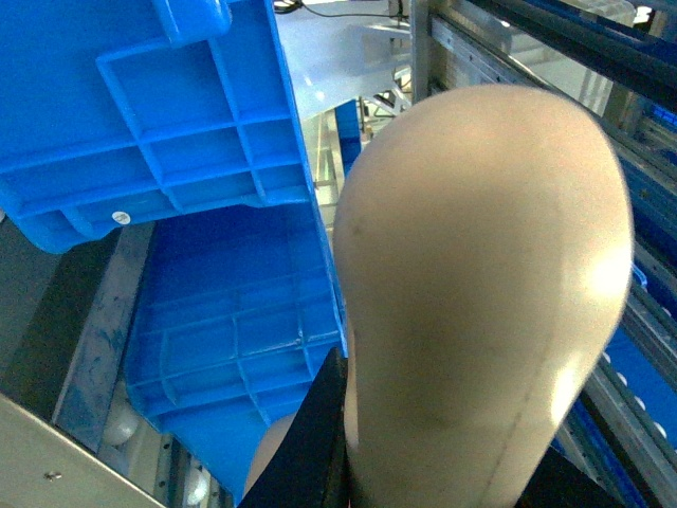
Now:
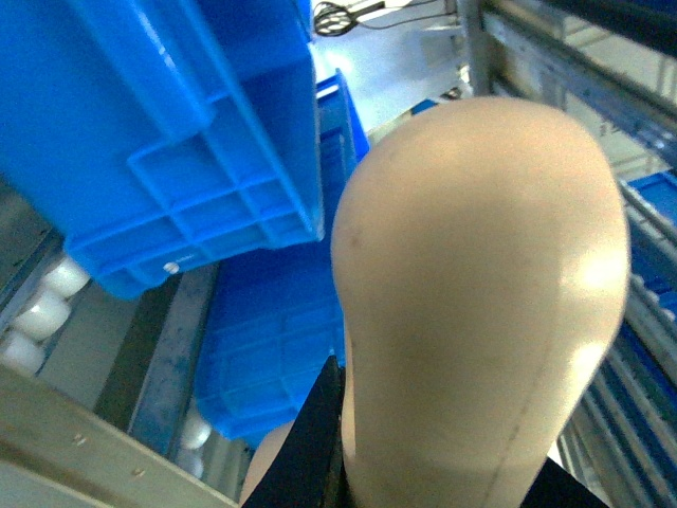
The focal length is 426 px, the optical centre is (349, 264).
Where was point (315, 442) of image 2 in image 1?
on the gripper
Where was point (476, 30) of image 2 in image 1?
[423, 34]
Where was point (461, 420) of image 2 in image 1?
moved
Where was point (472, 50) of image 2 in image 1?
[416, 54]
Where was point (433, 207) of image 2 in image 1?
moved
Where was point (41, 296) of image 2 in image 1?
out of view
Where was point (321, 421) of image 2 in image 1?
on the gripper
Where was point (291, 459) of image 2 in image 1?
on the gripper
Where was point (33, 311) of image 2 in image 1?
out of view
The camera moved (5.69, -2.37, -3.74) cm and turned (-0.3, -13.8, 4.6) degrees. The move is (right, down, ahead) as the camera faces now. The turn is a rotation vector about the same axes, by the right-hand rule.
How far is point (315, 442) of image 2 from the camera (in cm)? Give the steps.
Match in image 1: it moves with the camera, so can't triangulate
Estimated depth ≈ 6.9 cm
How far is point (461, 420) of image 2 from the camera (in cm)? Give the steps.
Match in image 1: it moved, so can't triangulate
Estimated depth ≈ 5.9 cm
